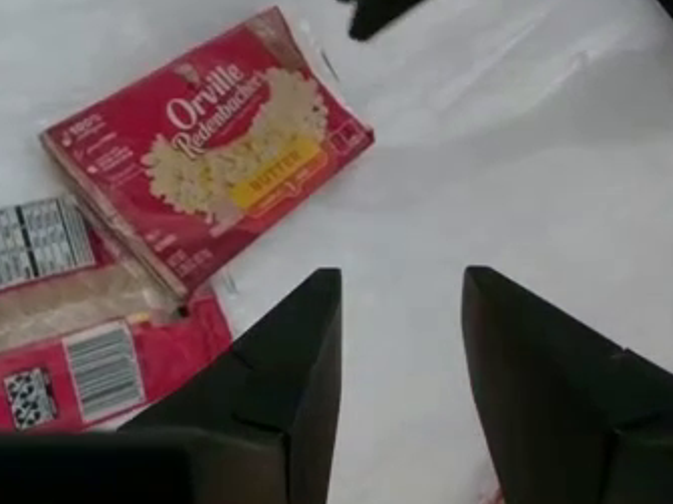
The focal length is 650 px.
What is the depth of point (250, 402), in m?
0.063
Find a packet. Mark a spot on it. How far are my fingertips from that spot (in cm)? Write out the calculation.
Where the fingertips would meet: at (406, 307), depth ≈ 11.0 cm
Packet: at (205, 149), depth ≈ 33.3 cm
Ahead = object depth - fingertip depth = 33.3 - 11.0 = 22.3 cm
Right of the fingertips ≈ -8.2 cm
Down from the fingertips ≈ -4.2 cm
Straight-line distance = √(ahead² + right² + down²) = √(22.3² + (-8.2)² + (-4.2)²) = 24.1 cm
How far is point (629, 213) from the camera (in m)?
0.472
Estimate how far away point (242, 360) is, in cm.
7.2
